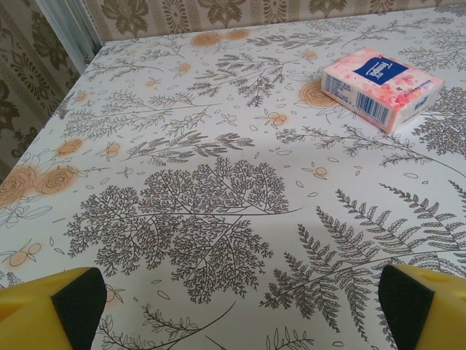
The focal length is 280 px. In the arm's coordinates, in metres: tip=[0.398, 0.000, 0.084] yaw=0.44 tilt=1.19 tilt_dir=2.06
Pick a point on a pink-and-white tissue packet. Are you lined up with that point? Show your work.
Pink-and-white tissue packet: at (382, 87)
Where the gripper would land, going straight down: (256, 331)
Gap right in the picture ≈ 0.105 m
Gap up in the picture ≈ 0.153 m
Picture right, in the arm's axes = (cos(yaw), sin(yaw)) = (cos(0.44), sin(0.44)) = (0.905, 0.426)
Picture up, in the arm's axes = (-sin(yaw), cos(yaw)) = (-0.426, 0.905)
Move = gap right × picture right + gap up × picture up = 0.105 × (0.905, 0.426) + 0.153 × (-0.426, 0.905) = (0.030, 0.183) m
Target = tip + move = (0.398, 0.000) + (0.030, 0.183) = (0.428, 0.183) m
Length of the move = √(0.030² + 0.183²) = 0.185 m
Lined up (within 0.02 m)? 0.185 ≥ 0.02, so no
